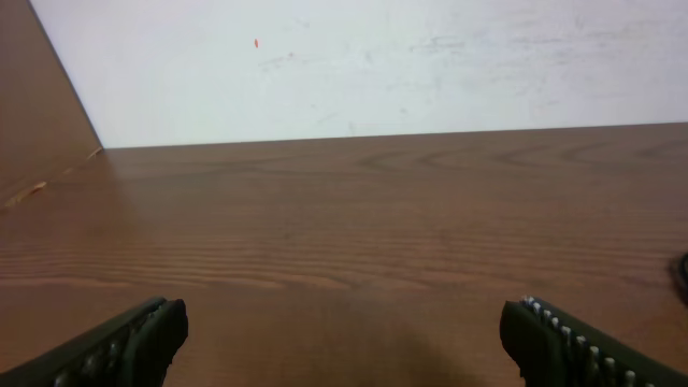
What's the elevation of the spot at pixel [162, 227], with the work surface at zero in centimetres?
0.0 cm

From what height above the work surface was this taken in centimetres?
24.6 cm

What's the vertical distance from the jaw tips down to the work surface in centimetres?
16.7 cm

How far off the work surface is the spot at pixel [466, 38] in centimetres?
14.9 cm

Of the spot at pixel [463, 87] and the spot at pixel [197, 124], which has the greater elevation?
the spot at pixel [463, 87]

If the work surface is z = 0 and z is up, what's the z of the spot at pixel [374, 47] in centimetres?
14.6 cm

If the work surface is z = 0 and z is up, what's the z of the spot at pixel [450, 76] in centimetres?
9.5 cm

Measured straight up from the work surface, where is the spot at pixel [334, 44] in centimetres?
15.4 cm

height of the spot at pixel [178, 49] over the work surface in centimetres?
16.5 cm

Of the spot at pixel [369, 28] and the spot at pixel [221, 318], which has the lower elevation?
the spot at pixel [221, 318]

